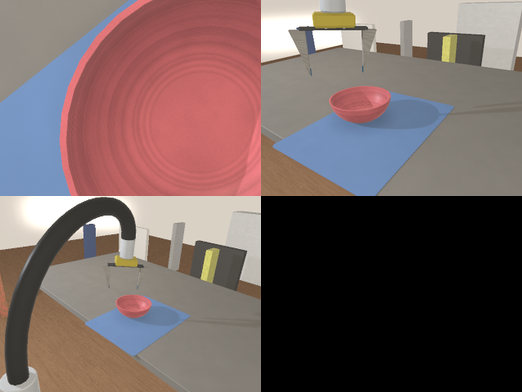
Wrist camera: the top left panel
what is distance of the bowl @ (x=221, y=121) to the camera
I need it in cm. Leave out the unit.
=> 21.2
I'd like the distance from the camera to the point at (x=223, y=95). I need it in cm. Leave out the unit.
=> 21.1
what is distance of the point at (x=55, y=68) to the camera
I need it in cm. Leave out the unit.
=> 21.4
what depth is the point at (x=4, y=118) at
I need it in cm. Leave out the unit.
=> 21.8
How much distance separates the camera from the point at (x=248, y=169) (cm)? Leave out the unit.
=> 21.4
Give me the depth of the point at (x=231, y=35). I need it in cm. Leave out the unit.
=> 19.5
